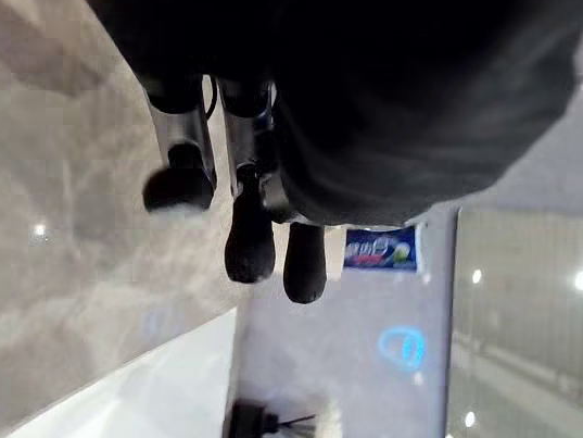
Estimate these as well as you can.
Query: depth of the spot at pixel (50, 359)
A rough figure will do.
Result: Estimated at 20 cm.
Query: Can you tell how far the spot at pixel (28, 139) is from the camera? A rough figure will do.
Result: Roughly 14 cm.
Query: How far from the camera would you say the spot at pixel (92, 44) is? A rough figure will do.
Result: About 14 cm.
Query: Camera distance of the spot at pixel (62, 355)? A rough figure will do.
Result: I'd say 21 cm.
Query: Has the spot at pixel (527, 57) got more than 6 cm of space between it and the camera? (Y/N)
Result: N
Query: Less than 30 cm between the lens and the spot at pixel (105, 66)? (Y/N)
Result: Y
